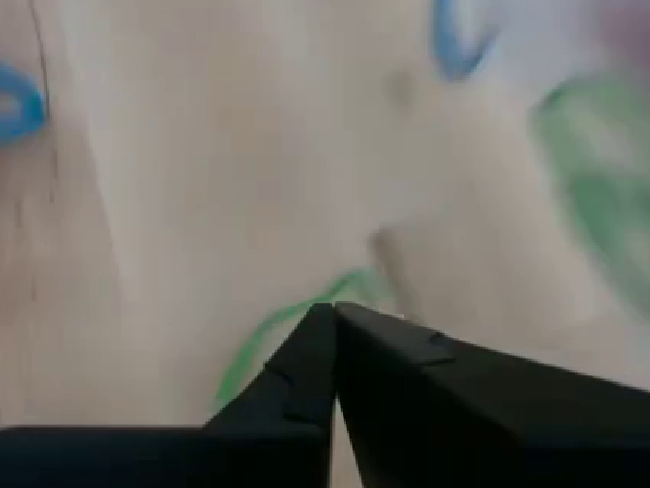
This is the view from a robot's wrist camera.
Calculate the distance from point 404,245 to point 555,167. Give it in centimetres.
8.4
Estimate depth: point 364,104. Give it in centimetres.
20.9
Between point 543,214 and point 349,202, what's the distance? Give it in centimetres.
8.6
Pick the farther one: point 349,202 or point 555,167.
point 555,167
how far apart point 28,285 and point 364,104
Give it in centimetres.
14.5
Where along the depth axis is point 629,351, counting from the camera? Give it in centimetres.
21.0
